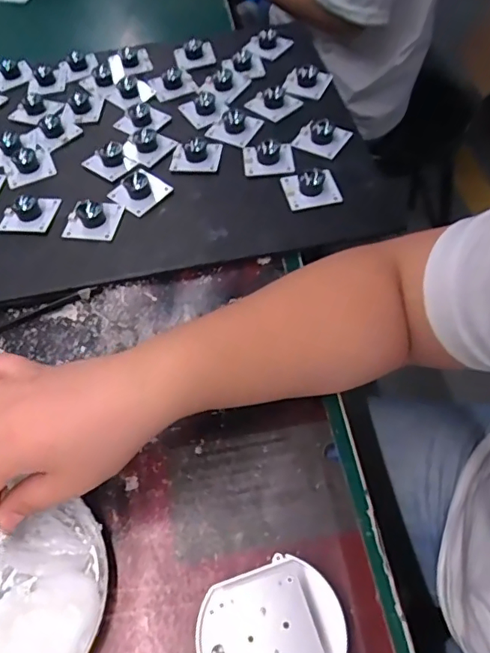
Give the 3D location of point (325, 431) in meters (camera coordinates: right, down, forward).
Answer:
(0.052, 0.068, 0.330)

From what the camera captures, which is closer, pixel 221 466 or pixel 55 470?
pixel 55 470

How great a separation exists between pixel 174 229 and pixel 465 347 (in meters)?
0.248

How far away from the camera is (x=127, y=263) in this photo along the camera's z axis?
41.3 cm

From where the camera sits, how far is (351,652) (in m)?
0.264

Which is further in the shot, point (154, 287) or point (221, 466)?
point (154, 287)

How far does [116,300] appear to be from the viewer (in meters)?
0.398

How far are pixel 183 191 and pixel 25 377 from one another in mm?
241

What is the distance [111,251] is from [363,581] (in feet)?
0.992

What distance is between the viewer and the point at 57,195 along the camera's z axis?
465mm

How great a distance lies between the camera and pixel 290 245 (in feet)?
1.356

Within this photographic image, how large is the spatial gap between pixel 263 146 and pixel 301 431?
264mm

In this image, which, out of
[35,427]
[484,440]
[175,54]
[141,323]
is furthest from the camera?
[175,54]

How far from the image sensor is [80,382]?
0.872 feet

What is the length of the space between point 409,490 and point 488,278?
311 millimetres

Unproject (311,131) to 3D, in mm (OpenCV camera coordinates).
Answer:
(63, -184, 485)

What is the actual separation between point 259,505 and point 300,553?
0.116ft

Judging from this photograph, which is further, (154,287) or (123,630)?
(154,287)

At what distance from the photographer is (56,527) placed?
0.999 ft

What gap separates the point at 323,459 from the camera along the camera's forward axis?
31.9 centimetres

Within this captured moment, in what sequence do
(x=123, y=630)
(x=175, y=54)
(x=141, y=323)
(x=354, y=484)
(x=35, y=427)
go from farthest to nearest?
(x=175, y=54) → (x=141, y=323) → (x=354, y=484) → (x=123, y=630) → (x=35, y=427)

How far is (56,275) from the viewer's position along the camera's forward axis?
1.361 feet

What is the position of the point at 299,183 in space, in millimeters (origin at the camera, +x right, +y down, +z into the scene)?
(46, -122, 436)
